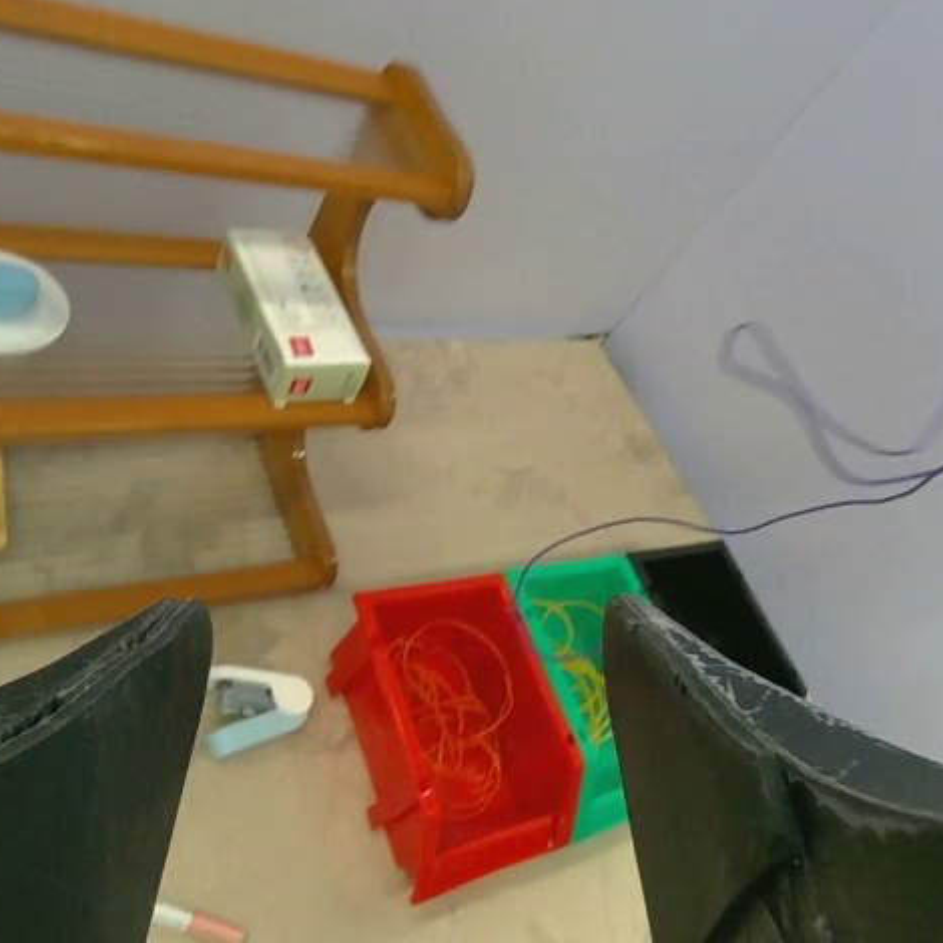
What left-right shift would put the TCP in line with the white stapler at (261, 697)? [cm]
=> From here, 10.8 cm to the left.
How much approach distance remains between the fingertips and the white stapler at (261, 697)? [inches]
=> I'd say 6.9 in.
